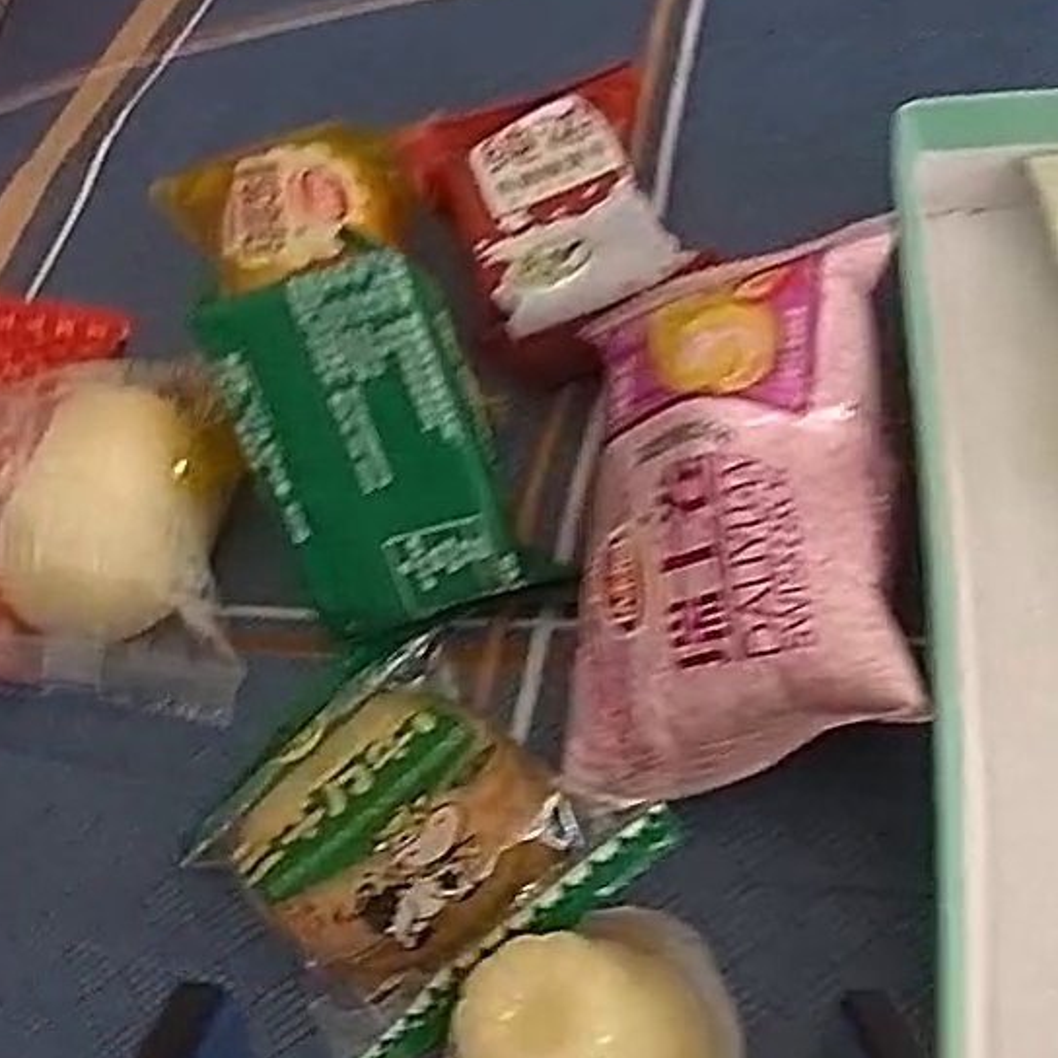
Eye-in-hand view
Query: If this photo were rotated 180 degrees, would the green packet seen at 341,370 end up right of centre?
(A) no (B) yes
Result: B
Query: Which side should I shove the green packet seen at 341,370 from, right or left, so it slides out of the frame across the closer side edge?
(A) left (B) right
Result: B
